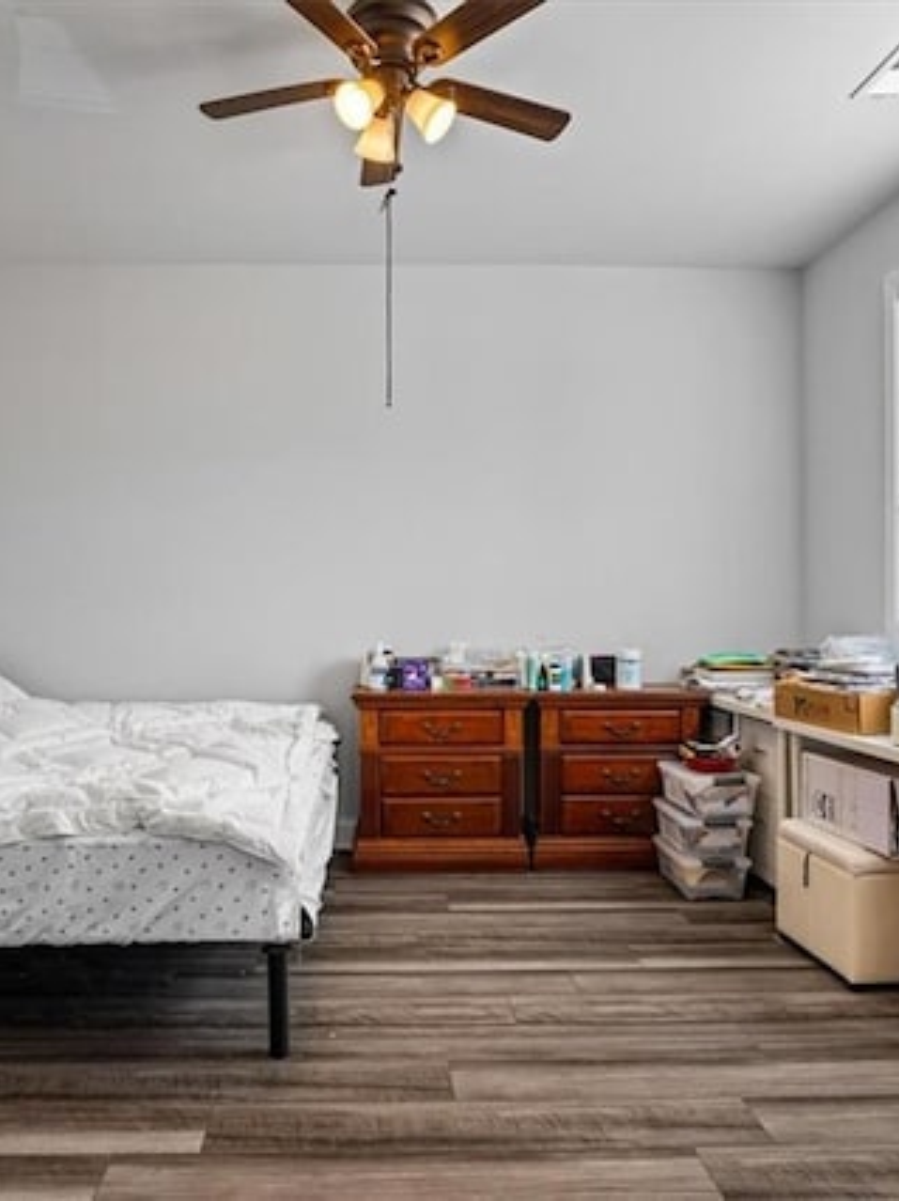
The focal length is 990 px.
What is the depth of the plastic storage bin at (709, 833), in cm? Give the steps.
Opposite edges: (655, 822), (748, 842)
Actual span ~ 35.4 cm
Span in the image = sqrt((748 - 655)**2 + (842 - 822)**2) = 95 px
Distance = focal length * actual span / span in the image = 990 * 35.4 / 95 = 368.9 cm
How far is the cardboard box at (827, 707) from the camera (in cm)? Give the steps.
Opposite edges: (772, 702), (891, 712)
Actual span ~ 36.2 cm
Span in the image = sqrt((891 - 772)**2 + (712 - 702)**2) = 119 px
Distance = focal length * actual span / span in the image = 990 * 36.2 / 119 = 301.2 cm
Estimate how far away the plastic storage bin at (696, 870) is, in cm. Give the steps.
Opposite edges: (657, 861), (747, 882)
Actual span ~ 34.3 cm
Span in the image = sqrt((747 - 657)**2 + (882 - 861)**2) = 92 px
Distance = focal length * actual span / span in the image = 990 * 34.3 / 92 = 369.1 cm
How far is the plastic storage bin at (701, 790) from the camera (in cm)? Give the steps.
Opposite edges: (659, 785), (755, 800)
Actual span ~ 36.4 cm
Span in the image = sqrt((755 - 659)**2 + (800 - 785)**2) = 97 px
Distance = focal length * actual span / span in the image = 990 * 36.4 / 97 = 371.5 cm
